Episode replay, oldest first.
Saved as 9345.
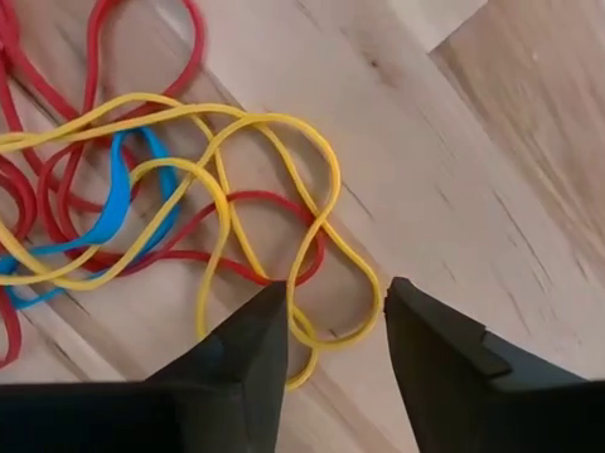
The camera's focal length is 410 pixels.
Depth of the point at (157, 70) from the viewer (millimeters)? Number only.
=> 108
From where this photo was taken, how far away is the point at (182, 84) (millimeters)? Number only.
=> 107
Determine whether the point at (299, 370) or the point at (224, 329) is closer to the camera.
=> point at (224, 329)
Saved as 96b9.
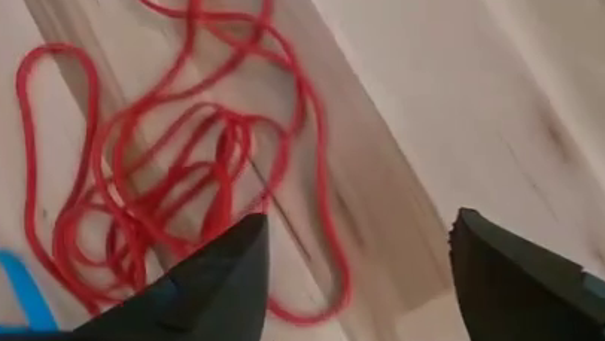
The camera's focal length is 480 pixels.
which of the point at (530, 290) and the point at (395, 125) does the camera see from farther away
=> point at (395, 125)
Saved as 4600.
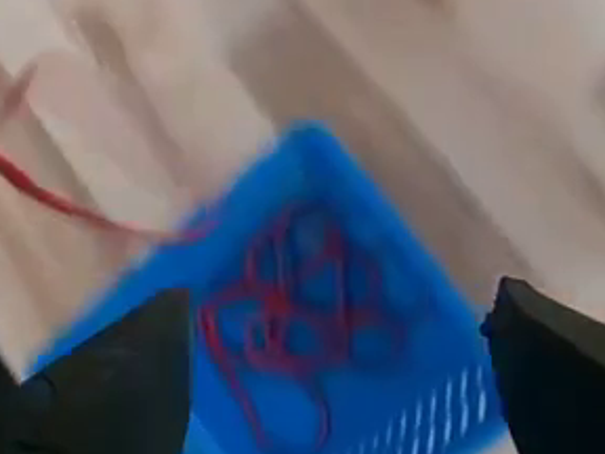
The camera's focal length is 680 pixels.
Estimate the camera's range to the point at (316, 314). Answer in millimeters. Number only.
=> 284
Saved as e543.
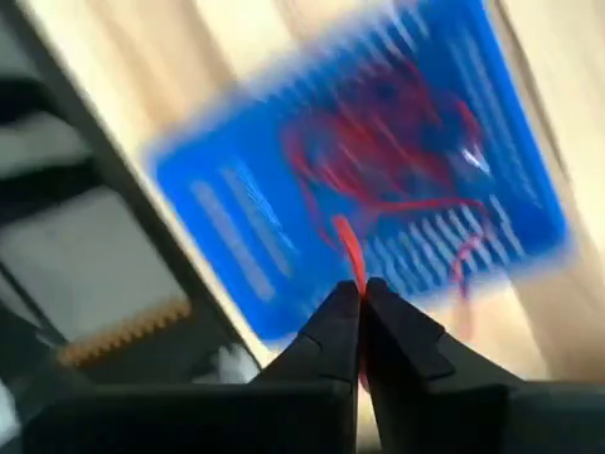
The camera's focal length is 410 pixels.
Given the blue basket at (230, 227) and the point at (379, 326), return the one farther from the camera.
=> blue basket at (230, 227)
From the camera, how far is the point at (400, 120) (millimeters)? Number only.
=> 207
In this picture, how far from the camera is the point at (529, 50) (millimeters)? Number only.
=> 182
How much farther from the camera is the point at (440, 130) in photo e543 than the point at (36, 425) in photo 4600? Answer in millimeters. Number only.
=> 141
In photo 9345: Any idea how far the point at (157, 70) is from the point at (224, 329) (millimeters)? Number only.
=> 72
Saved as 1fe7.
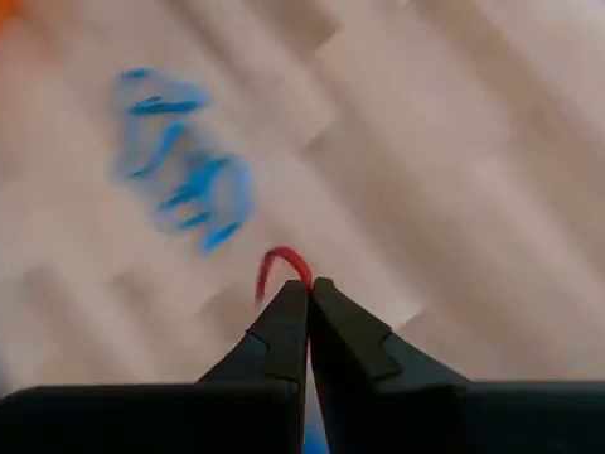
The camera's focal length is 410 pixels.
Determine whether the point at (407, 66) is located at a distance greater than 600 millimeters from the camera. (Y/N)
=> N.
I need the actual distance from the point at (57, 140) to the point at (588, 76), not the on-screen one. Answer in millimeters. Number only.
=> 400
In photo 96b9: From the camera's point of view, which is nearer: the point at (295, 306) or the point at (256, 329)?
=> point at (256, 329)
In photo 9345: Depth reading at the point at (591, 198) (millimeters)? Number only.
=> 106
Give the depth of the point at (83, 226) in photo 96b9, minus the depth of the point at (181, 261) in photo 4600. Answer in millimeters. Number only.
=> -77
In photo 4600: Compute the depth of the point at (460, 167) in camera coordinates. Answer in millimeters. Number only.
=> 261
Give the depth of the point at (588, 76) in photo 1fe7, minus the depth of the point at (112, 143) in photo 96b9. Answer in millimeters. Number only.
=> 118
